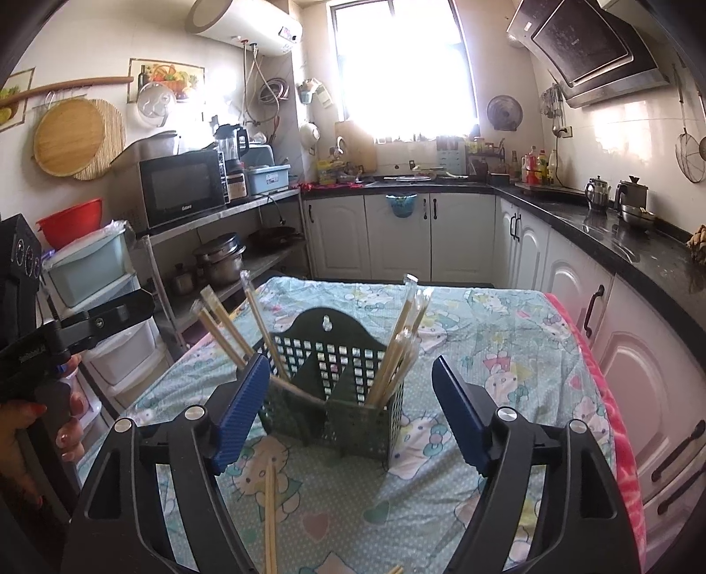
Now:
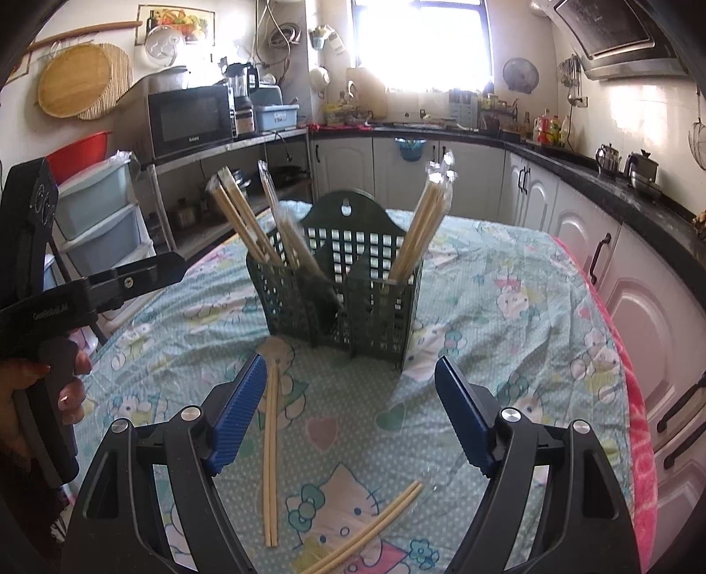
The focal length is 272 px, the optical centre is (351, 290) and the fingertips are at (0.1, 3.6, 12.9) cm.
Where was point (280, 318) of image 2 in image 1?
[273, 420]
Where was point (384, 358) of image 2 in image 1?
[371, 457]
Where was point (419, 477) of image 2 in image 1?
[401, 562]
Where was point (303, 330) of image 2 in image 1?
[295, 432]
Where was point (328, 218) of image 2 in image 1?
[311, 332]
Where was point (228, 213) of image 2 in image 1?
[213, 333]
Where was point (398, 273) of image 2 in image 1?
[377, 397]
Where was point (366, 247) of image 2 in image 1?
[350, 359]
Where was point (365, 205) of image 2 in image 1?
[344, 322]
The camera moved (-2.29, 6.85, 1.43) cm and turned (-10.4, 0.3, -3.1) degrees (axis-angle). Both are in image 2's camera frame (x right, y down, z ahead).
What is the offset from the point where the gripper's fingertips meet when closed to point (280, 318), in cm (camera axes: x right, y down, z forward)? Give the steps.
In image 1: (273, 420)
Lens distortion: too large to triangulate
Depth ≈ 31.0 cm
Right of the camera ≈ -8.2 cm
Down from the camera ≈ 3.3 cm
From the fingertips = (right, down, depth) - fingertips = (-8.2, 3.3, 31.0) - (0.1, 3.6, 12.9) = (-8.3, -0.3, 18.1) cm
Between the fingers? no
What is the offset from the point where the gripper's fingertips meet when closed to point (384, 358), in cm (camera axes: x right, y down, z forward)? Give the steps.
In image 1: (371, 457)
Lens distortion: too large to triangulate
Depth ≈ 28.5 cm
Right of the camera ≈ 3.6 cm
Down from the camera ≈ 7.3 cm
From the fingertips = (right, down, depth) - fingertips = (3.6, 7.3, 28.5) - (0.1, 3.6, 12.9) = (3.5, 3.7, 15.6) cm
Between the fingers? no
